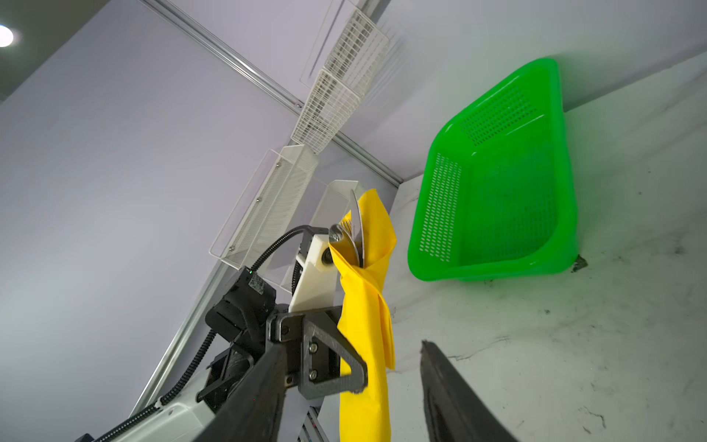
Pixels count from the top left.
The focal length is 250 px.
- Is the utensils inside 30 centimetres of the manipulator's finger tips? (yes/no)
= Yes.
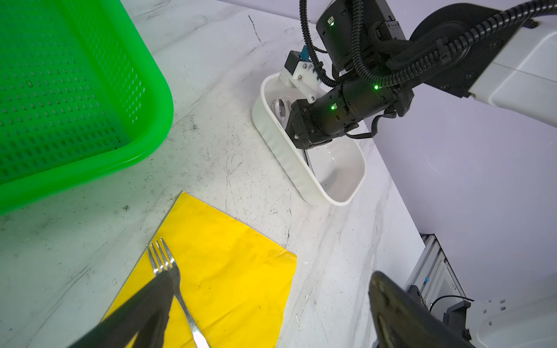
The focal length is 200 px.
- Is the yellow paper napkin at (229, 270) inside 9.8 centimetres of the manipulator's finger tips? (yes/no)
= No.
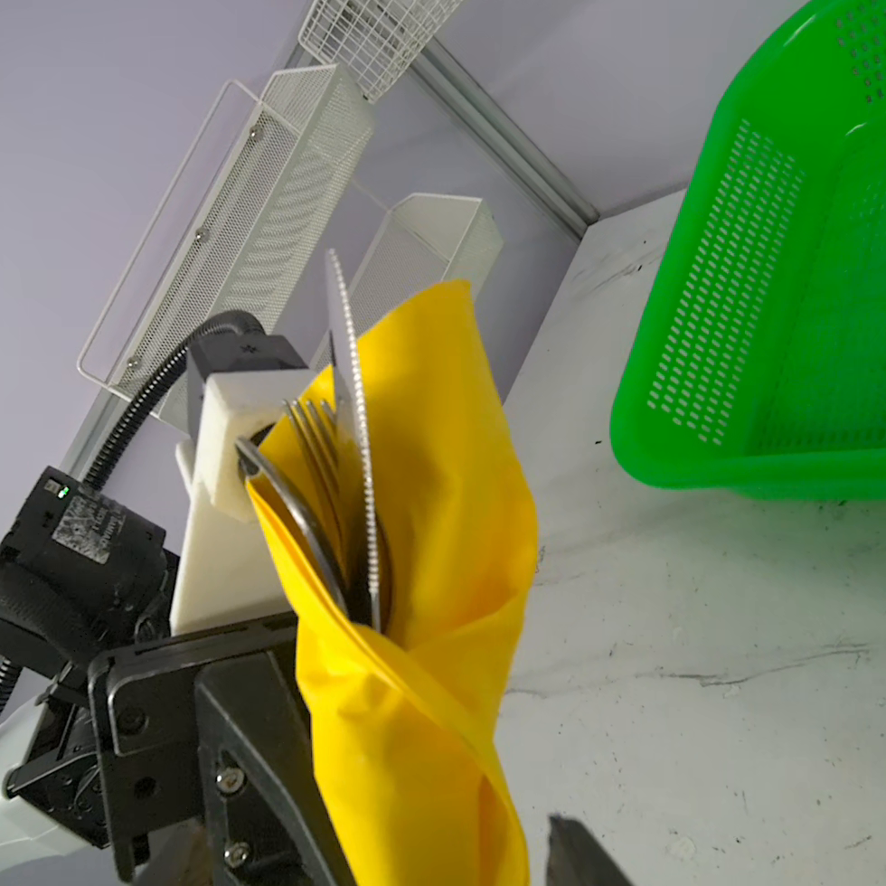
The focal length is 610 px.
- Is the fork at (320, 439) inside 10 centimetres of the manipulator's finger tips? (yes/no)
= Yes.
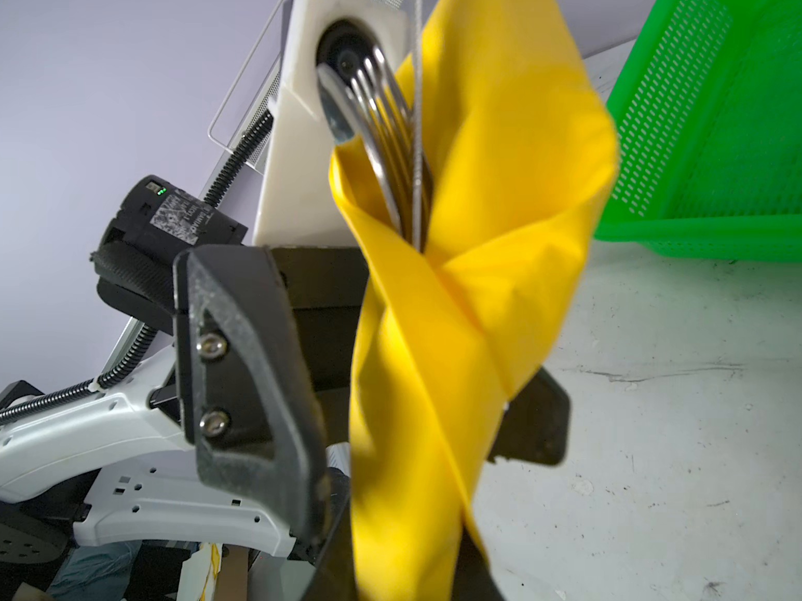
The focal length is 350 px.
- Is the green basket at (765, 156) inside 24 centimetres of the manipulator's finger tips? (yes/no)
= No.
